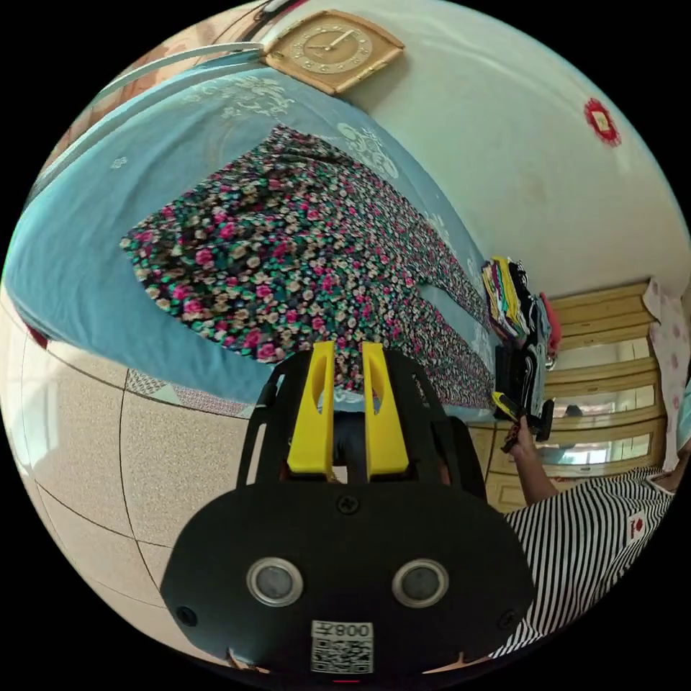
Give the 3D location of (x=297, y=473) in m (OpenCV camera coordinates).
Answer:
(-0.018, 0.043, 0.062)

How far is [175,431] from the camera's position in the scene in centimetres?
62.9

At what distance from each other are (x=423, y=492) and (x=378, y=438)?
0.027 meters

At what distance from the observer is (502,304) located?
40.62 inches

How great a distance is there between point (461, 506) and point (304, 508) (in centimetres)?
4.5

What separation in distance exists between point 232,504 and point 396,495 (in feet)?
0.159

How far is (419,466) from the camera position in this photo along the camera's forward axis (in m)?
0.061

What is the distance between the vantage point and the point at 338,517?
44mm

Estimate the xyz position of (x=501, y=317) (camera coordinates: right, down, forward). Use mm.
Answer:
(956, -217, 1047)

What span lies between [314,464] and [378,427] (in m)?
0.028

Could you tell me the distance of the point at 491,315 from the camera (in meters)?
1.112

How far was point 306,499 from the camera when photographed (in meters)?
0.048

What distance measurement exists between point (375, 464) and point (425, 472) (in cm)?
1.8

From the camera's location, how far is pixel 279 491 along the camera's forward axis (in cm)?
4.9

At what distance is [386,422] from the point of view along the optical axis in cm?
7.7

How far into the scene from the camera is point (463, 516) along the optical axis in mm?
41

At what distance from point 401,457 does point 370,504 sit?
23mm

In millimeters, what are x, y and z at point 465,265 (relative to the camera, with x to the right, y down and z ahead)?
(634, -470, 936)
